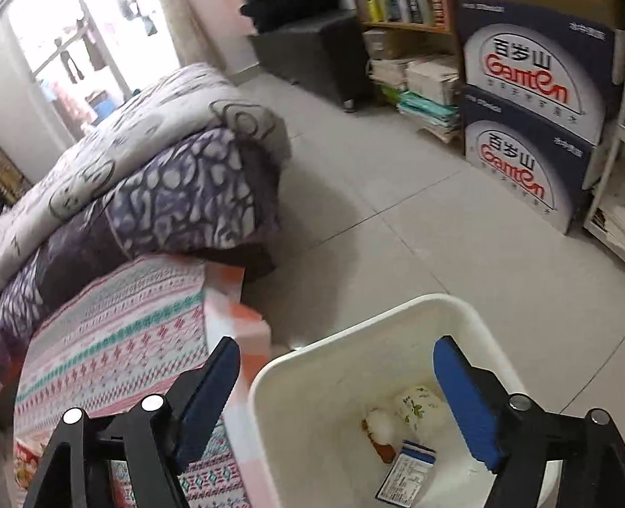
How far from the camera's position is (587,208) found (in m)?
0.48

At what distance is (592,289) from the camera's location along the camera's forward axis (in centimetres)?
42.4

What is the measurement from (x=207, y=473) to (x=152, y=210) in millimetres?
424

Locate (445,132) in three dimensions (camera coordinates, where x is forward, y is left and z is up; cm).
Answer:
(74.5, -36.1, 34.2)

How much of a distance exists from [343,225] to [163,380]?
0.56 meters

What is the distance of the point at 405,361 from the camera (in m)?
0.32

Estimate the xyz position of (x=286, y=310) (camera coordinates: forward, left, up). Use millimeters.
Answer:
(644, 57, -120)

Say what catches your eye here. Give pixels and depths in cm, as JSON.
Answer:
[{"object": "bed", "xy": [140, 178], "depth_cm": 48.5}, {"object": "small dark box", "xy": [406, 475], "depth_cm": 32.8}, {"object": "bin", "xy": [289, 436], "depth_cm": 27.7}]

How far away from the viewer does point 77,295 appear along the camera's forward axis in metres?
0.48

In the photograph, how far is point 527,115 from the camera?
0.47 metres

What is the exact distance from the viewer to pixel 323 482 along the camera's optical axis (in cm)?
29.8

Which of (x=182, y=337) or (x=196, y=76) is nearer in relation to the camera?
(x=182, y=337)

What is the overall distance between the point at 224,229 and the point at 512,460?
19.30 inches

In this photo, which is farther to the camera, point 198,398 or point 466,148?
point 466,148

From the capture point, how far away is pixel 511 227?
0.59m

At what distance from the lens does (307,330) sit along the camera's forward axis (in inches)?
23.47

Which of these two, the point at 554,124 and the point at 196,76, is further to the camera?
the point at 196,76

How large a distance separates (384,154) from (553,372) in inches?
29.88
